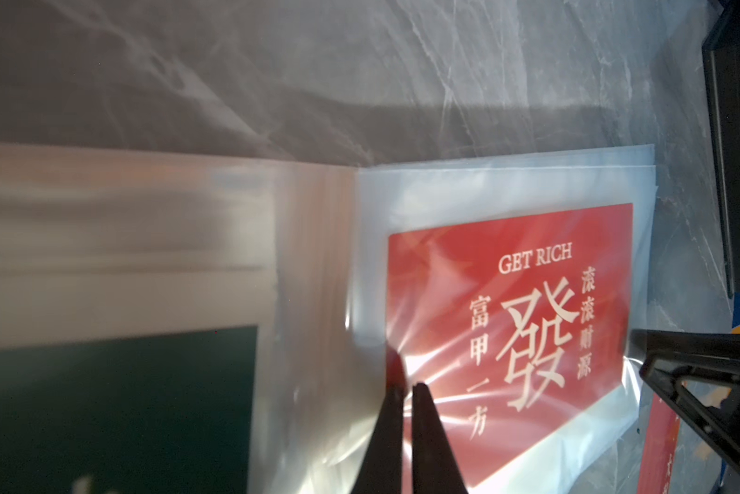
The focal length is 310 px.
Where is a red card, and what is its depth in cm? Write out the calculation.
Pixel: (508, 304)
Opposite edges: (503, 220), (531, 446)
Size in pixels = sqrt((531 - 503)**2 + (446 - 220)**2) = 228 px
Actual size ~ 9.4 cm
Distance from the camera = focal length * actual size / size in pixels = 310 * 9.4 / 228 = 12.8 cm
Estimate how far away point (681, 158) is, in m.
0.272
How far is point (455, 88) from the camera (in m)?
0.118
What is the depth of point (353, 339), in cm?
9.0
